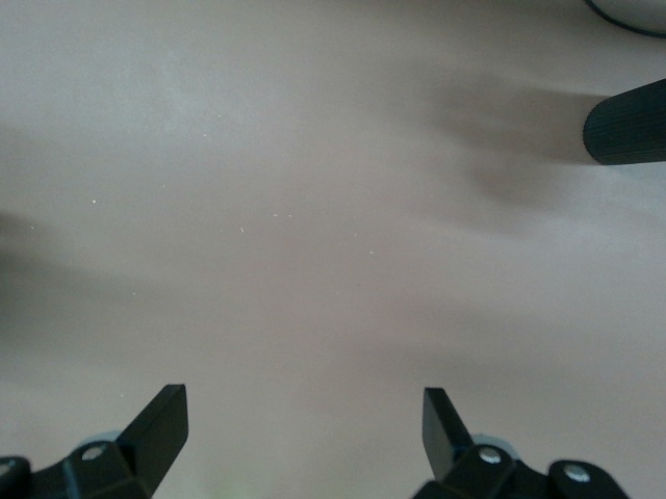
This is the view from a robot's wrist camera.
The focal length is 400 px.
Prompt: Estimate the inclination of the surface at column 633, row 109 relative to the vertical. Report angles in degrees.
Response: 10

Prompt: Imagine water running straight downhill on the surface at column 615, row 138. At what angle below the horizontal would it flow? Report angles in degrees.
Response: 80

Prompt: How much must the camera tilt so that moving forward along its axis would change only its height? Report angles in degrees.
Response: 9

